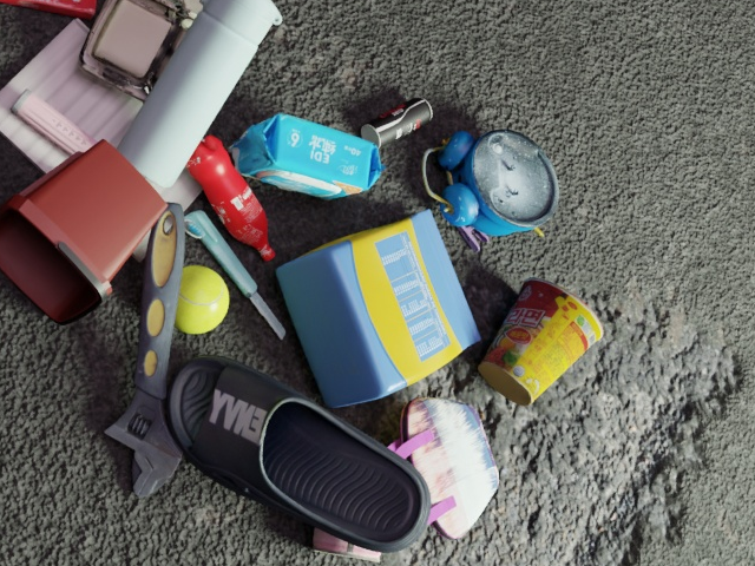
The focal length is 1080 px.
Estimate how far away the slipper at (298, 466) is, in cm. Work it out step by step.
Edges: (169, 388), (425, 531)
Real size across the line of sight ≈ 26.3 cm
Size in pixels = √((425 - 169)² + (531 - 388)²) = 293 px
Depth = focal length × real size / size in pixels = 1080 × 26.3 / 293 = 96.9 cm
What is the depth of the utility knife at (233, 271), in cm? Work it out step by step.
Edges: (187, 213), (284, 339)
Real size across the line of sight ≈ 16.0 cm
Size in pixels = √((284 - 187)² + (339 - 213)²) = 159 px
Depth = focal length × real size / size in pixels = 1080 × 16.0 / 159 = 108.7 cm
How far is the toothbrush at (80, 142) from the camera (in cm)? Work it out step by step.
Edges: (21, 93), (194, 197)
Real size across the line of sight ≈ 19.4 cm
Size in pixels = √((194 - 21)² + (197 - 93)²) = 202 px
Depth = focal length × real size / size in pixels = 1080 × 19.4 / 202 = 103.7 cm
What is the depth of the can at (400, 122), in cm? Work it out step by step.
Edges: (364, 139), (430, 103)
Real size across the line of sight ≈ 8.2 cm
Size in pixels = √((430 - 364)² + (139 - 103)²) = 75 px
Depth = focal length × real size / size in pixels = 1080 × 8.2 / 75 = 118.1 cm
